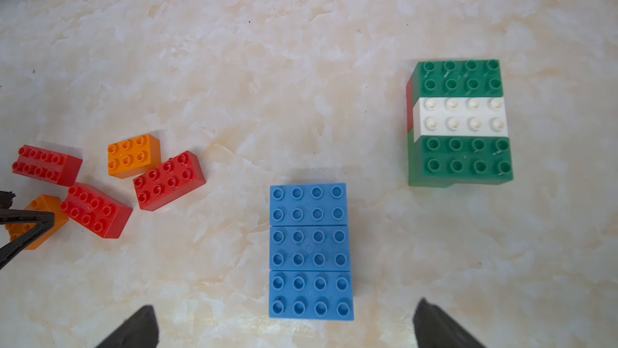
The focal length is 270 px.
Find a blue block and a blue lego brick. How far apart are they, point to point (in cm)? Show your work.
Blue block: at (312, 248), depth ≈ 21.3 cm
Blue lego brick: at (304, 205), depth ≈ 22.2 cm
Gap across the image ≈ 3.1 cm
Depth gap = 22.2 − 21.3 = 0.9 cm
Distance = √(gap across the image² + depth gap²) = √(3.1² + 0.9²) = 3.2 cm
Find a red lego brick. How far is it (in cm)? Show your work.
Position in the image: (173, 178)
Edges: (138, 197), (199, 165)
Size in pixels = √((199 − 138)² + (197 − 165)²) = 69 px
Real size ≈ 6.8 cm
Depth = focal length × real size ÷ size in pixels = 270 × 6.8 ÷ 69 = 26.6 cm
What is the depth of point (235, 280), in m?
0.255
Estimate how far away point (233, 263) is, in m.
0.259
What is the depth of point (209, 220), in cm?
27.3
